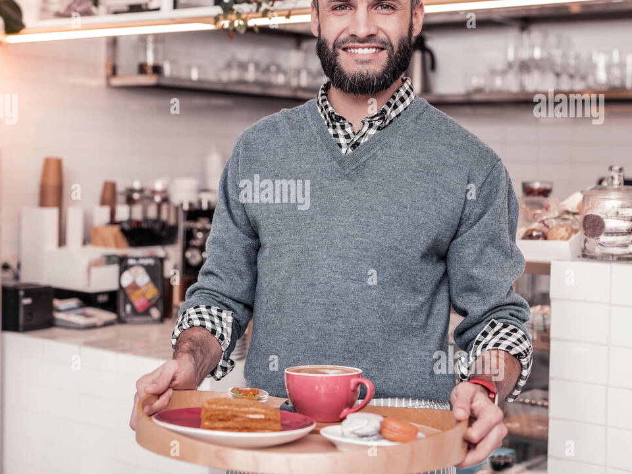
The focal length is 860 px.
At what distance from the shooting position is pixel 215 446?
0.96 metres

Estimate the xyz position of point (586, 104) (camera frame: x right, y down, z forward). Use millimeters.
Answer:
(1444, -710, 4685)

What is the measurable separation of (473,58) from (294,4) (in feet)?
9.86

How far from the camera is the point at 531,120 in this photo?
5.13 metres

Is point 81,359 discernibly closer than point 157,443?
No

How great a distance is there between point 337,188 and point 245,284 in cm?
24

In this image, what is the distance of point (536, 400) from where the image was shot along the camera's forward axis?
8.51ft

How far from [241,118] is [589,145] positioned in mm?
1970

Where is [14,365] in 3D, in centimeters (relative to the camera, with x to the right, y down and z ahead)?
(-112, 48, 316)

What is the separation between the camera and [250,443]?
100 cm

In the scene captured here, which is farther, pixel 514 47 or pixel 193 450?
pixel 514 47

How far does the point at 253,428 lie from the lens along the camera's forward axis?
1041 millimetres

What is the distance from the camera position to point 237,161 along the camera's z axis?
1509 millimetres

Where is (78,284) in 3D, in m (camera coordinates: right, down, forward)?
(-0.95, 0.19, 3.41)

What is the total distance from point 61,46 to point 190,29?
1204mm

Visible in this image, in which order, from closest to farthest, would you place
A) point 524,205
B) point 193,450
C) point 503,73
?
point 193,450, point 524,205, point 503,73

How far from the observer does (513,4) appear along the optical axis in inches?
87.9

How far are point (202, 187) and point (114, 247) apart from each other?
100 centimetres

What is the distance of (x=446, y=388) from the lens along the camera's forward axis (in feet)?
4.55

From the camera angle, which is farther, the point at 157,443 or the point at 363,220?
the point at 363,220

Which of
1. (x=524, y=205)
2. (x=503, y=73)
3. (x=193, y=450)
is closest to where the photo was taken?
(x=193, y=450)

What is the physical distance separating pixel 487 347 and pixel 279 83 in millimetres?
3498

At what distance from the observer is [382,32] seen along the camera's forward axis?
134 centimetres
